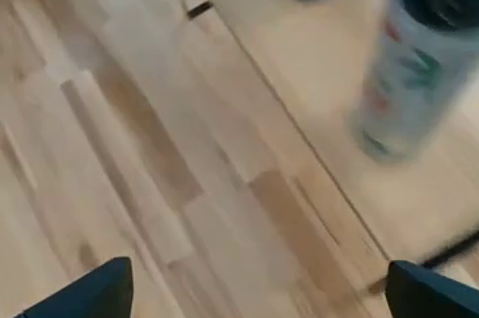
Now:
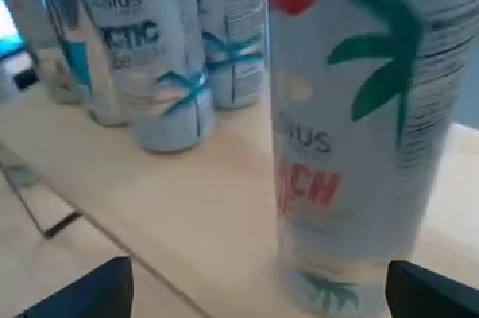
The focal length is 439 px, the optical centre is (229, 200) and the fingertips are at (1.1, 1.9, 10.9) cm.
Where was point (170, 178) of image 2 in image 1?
[300, 23]
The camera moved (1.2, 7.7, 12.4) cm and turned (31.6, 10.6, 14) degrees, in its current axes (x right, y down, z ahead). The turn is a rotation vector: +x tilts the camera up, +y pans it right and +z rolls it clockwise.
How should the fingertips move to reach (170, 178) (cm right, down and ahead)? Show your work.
Same point in image 1: (300, 23)
Lens distortion: small
Corrected for the turn = (300, 23) rotated by (-31.6, -10.6, -14) degrees = (202, 272)
Disparity in y = 272 - 178 = 94 px
Pixels from centre = 272 - 200 = 72 px
Depth = (focal length · move down - pixels from centre · move ahead) / disparity = (439 · 7.7 - 72 · 12.4) / 94 = (3380.3 - 892.8) / 94 = 2487.5 / 94 = 26.5 cm
Right of the camera = (x - centre x) · depth / focal length = (170 - 229) · 26.5 / 439 = -3.6 cm
Down from the camera = (y - centre y) · depth / focal length = (178 - 200) · 26.5 / 439 = -1.3 cm
Offset = (right, down, depth) - fingertips = (-3.6, -1.3, 26.5) - (1.1, 1.9, 10.9) = (-4.7, -3.2, 15.6) cm
Is that point where the fingertips would close? no
